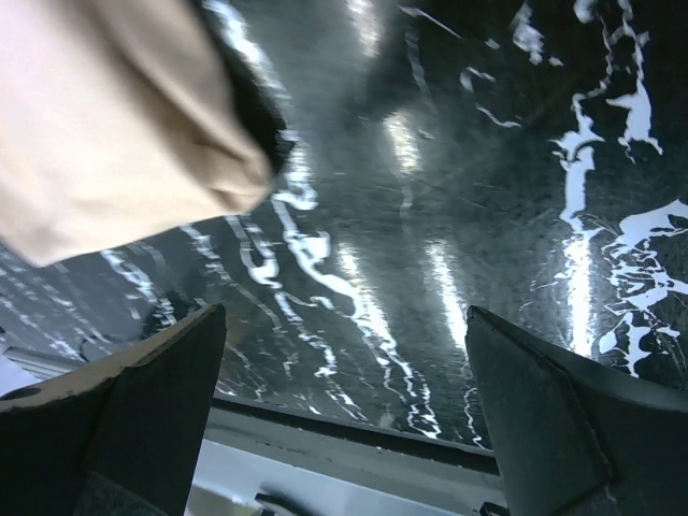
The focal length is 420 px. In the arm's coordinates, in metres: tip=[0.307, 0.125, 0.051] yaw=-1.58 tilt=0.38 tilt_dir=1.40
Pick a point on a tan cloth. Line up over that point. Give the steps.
Tan cloth: at (125, 147)
Going straight down, the gripper lands at: (386, 228)
Error right in the image ≈ -0.107 m
Error up in the image ≈ 0.030 m
Image right, in the arm's axes = (cos(yaw), sin(yaw)) = (cos(-1.58), sin(-1.58)) = (-0.009, -1.000)
Image up, in the arm's axes = (-sin(yaw), cos(yaw)) = (1.000, -0.009)
Move = error right × image right + error up × image up = -0.107 × (-0.009, -1.000) + 0.030 × (1.000, -0.009) = (0.031, 0.107) m
Target = tip + move = (0.307, 0.125) + (0.031, 0.107) = (0.338, 0.232) m
Distance to move = √(0.031² + 0.107²) = 0.111 m
Lined up to begin with (within 0.02 m)? 0.111 ≥ 0.02, so no
